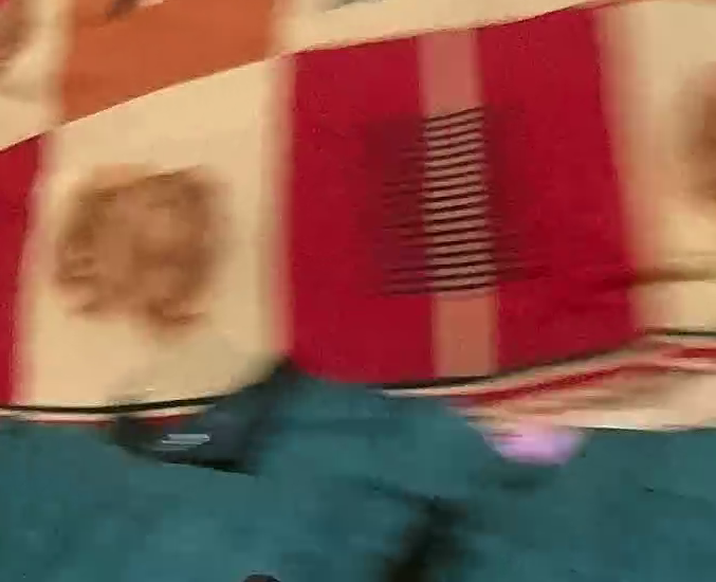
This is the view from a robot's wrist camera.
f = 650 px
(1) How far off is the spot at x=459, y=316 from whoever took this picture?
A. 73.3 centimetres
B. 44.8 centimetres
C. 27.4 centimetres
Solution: B
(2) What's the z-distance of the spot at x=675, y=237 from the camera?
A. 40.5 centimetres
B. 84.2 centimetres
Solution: A
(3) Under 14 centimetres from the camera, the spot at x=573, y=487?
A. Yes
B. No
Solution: B
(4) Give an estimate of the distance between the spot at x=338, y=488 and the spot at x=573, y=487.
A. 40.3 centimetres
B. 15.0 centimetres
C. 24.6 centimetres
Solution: B
